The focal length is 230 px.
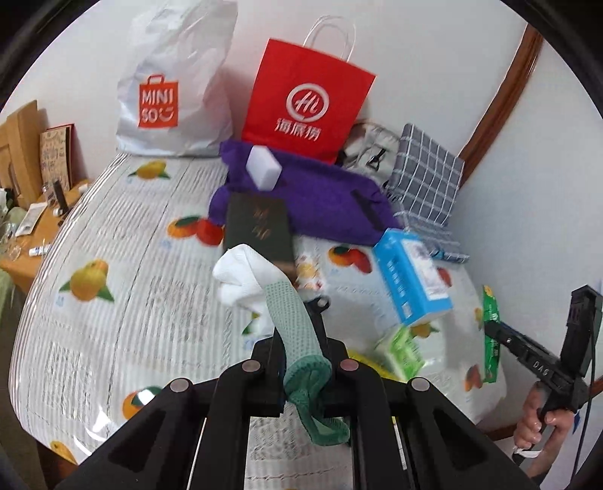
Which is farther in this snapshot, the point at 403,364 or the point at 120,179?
the point at 120,179

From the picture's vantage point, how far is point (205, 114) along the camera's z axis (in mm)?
323

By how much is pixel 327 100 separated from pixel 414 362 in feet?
1.599

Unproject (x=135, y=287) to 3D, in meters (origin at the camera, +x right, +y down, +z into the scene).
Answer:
(-0.193, 0.029, 0.225)

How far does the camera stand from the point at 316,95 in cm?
37.6

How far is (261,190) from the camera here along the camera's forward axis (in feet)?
1.308

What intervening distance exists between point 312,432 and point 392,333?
0.745ft

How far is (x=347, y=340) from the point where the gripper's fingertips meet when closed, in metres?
0.177

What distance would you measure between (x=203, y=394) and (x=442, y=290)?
0.374 metres

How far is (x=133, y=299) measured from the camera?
8.51 inches

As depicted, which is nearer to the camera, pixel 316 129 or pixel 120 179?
pixel 120 179

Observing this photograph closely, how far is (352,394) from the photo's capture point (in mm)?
66

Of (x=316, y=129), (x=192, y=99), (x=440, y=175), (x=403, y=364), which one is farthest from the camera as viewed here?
(x=440, y=175)

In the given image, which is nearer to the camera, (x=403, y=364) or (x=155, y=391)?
(x=155, y=391)

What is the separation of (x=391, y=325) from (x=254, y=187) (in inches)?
12.90

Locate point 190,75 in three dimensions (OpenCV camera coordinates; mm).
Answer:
(-170, -295, 248)

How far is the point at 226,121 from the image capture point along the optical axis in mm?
395

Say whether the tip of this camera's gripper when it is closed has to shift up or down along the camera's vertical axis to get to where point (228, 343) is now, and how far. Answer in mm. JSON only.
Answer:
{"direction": "down", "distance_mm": 53}

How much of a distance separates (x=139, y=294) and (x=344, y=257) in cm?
30.5

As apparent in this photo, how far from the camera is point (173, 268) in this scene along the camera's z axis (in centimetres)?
26.0

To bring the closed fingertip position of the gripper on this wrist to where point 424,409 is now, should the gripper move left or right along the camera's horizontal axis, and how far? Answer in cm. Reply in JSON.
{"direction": "right", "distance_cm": 3.7}

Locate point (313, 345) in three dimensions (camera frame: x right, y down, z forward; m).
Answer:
(0.006, 0.030, 0.080)

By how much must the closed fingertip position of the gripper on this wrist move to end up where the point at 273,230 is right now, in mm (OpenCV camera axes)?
(-28, -71, 137)

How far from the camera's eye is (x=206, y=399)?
6.4 cm

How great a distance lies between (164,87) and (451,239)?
0.733 m

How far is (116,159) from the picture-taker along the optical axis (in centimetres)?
33.4

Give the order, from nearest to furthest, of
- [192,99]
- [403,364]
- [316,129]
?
[403,364], [192,99], [316,129]
